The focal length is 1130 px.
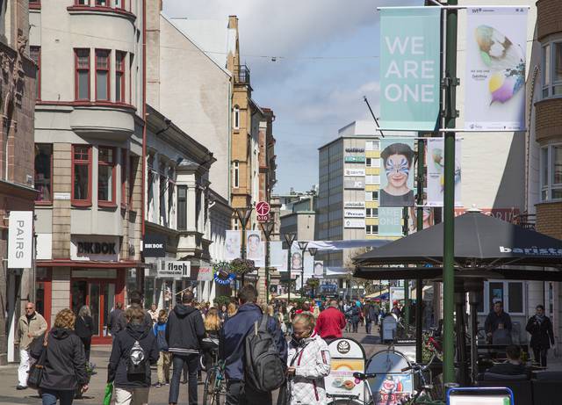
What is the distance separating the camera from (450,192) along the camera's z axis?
1068cm

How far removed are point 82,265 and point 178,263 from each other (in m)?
4.34

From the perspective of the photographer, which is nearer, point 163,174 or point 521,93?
point 521,93

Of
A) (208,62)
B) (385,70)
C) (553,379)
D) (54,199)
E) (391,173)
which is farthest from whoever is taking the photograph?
(208,62)

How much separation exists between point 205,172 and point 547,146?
31.8 meters

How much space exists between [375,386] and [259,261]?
3738 cm

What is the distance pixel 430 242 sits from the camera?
13.3m

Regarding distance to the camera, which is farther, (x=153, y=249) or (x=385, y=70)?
(x=153, y=249)

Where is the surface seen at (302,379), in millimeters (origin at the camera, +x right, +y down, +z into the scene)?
(238, 1952, 12508)

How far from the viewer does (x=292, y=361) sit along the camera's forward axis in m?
12.5

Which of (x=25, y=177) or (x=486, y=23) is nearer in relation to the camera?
(x=486, y=23)

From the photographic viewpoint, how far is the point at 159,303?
5103 centimetres

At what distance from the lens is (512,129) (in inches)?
418

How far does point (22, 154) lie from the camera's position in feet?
96.8

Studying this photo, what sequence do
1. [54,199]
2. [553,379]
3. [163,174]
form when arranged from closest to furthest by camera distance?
1. [553,379]
2. [54,199]
3. [163,174]

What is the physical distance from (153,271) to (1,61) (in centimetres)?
2026

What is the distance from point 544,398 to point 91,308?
30.2 m

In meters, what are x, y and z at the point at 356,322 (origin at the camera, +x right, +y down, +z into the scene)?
(4.63, 7.33, 68.88)

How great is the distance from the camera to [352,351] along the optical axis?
16.8 meters

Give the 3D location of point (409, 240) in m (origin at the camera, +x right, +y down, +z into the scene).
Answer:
(1.54, 0.45, 13.50)

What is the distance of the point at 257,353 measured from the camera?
11.2 m

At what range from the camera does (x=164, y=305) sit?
50.5m

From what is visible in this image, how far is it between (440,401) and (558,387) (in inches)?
52.1
